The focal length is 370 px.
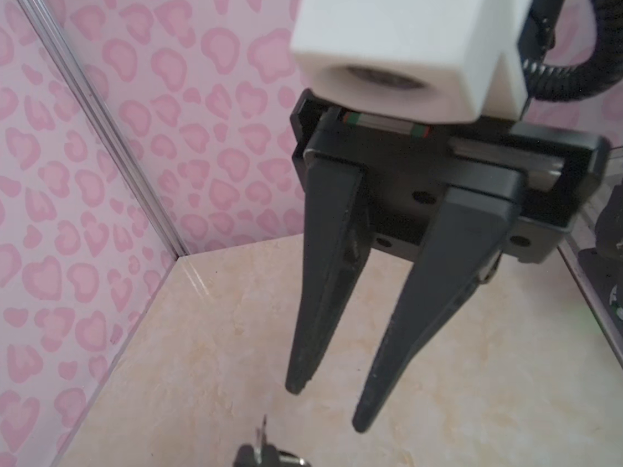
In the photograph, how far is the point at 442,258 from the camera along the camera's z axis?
0.121 meters

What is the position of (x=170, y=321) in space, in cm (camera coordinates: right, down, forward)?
(-27.6, 16.1, 68.1)

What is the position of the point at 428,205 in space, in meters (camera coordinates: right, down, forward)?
(0.039, -0.009, 0.138)

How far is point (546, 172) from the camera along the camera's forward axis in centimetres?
12.6

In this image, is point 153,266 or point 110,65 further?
point 153,266

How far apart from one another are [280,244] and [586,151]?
67.2 centimetres

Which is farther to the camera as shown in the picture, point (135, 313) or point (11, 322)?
point (135, 313)

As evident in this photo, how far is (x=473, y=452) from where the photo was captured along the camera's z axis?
1.259 feet

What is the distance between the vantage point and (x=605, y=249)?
40.1cm

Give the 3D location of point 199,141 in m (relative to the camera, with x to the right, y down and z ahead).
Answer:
(-0.238, -0.178, 0.761)

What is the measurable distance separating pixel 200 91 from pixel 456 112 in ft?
2.340

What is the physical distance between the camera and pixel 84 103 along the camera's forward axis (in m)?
0.702

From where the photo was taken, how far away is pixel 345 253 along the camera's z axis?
137 millimetres

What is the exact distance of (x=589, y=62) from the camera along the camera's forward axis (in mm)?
121

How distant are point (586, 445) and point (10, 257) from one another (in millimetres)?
744

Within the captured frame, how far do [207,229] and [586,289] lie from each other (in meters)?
0.694

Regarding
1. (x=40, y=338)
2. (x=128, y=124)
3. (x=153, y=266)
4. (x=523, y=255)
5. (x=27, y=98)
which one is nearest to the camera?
(x=523, y=255)

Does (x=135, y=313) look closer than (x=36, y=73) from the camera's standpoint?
No

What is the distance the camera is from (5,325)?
0.491 metres

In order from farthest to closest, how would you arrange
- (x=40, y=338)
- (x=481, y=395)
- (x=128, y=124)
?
1. (x=128, y=124)
2. (x=40, y=338)
3. (x=481, y=395)

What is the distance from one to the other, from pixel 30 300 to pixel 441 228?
0.651 metres

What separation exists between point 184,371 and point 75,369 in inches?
8.09

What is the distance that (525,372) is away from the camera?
435mm
